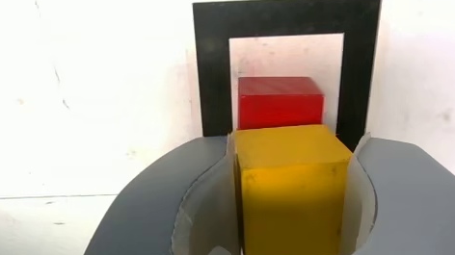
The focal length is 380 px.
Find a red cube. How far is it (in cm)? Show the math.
Position in the image: (280, 102)
Endpoints: (238, 103), (324, 103)
Apparent span = 324 - 238 = 86 px
Real span: about 4.1 cm
Distance = focal length * real span / apparent span = 380 * 4.1 / 86 = 18.1 cm
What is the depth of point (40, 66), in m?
0.205
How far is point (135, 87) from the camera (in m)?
0.211
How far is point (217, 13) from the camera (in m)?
0.195
